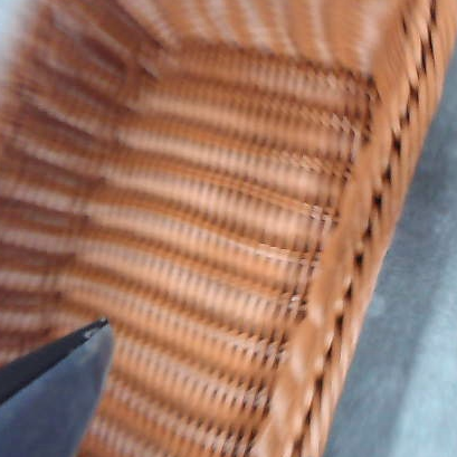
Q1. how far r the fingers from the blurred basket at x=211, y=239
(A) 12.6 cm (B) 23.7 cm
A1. (A)

